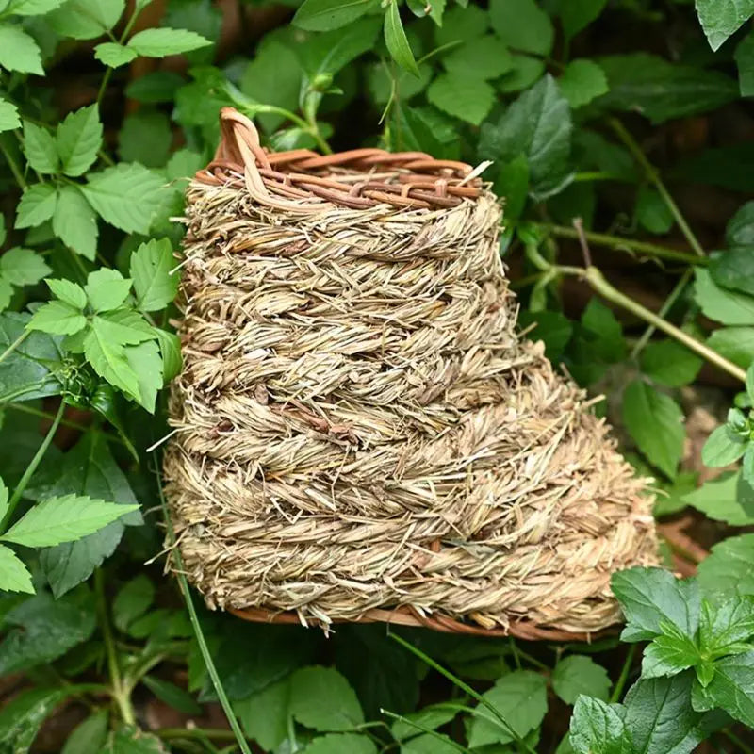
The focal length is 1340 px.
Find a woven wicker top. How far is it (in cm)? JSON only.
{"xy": [335, 172], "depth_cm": 40.2}
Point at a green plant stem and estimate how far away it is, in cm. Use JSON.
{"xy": [652, 318], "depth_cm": 46.6}
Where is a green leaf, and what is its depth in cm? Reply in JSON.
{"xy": [90, 483], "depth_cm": 40.7}
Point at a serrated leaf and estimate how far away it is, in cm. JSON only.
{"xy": [533, 137], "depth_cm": 44.0}
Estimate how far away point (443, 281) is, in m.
0.377
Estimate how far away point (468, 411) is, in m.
0.390
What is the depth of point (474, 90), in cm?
44.2
